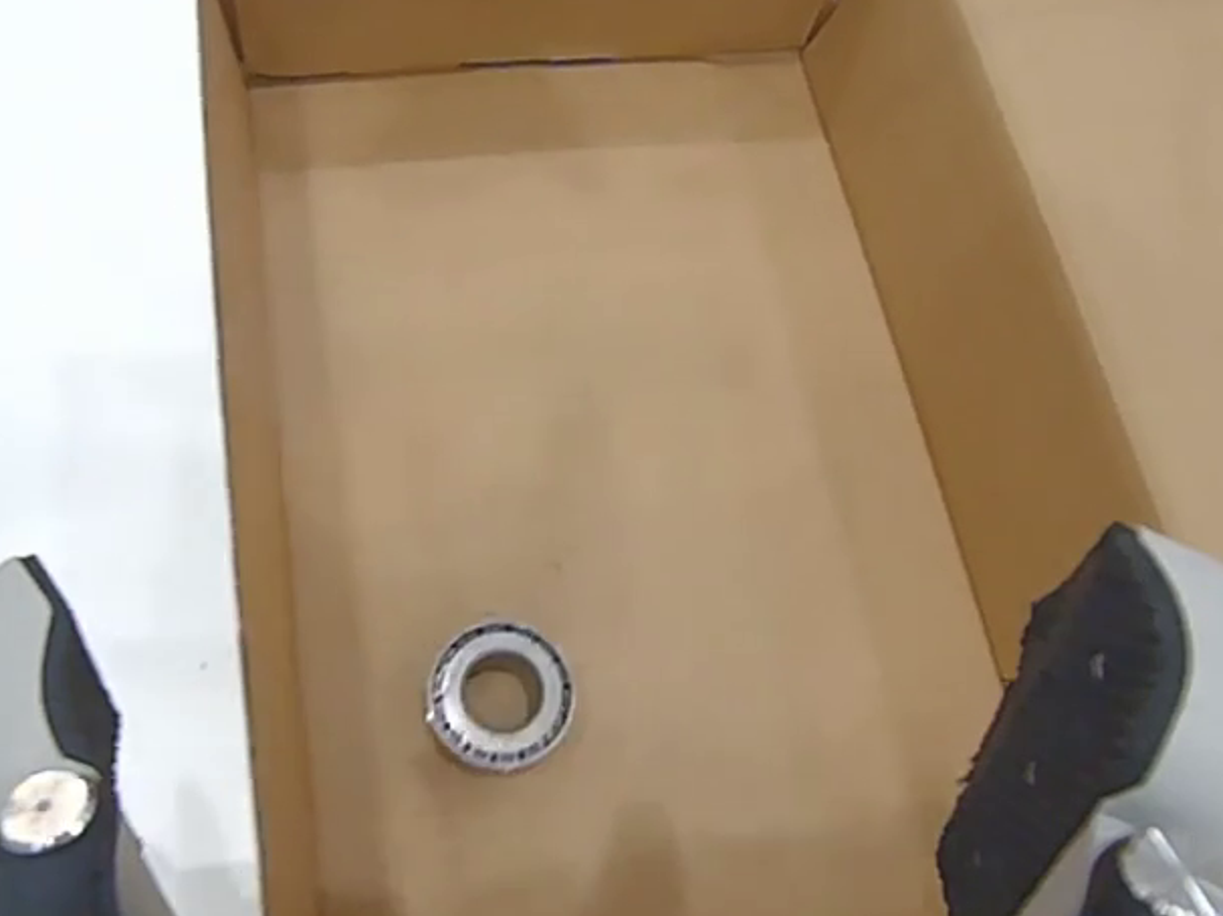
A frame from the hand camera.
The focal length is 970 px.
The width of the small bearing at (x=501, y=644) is 0.04 m.
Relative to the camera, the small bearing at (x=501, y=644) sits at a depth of 0.25 m.
